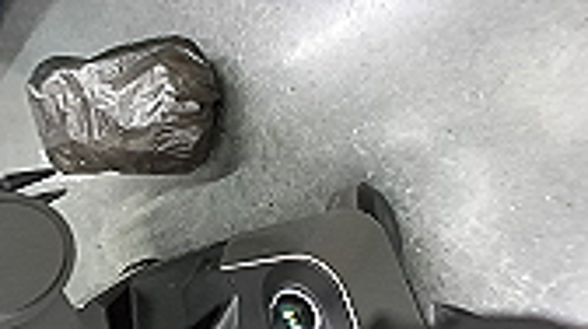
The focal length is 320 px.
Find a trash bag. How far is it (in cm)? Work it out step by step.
Position in the image: (124, 103)
Edges: (33, 105), (218, 105)
Apparent size = 218 - 33 = 185 px
Real size ≈ 32.6 cm
Distance = focal length * real size / apparent size = 320 * 32.6 / 185 = 56.4 cm
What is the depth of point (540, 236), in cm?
43.8
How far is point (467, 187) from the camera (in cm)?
47.4
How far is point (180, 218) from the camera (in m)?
0.778
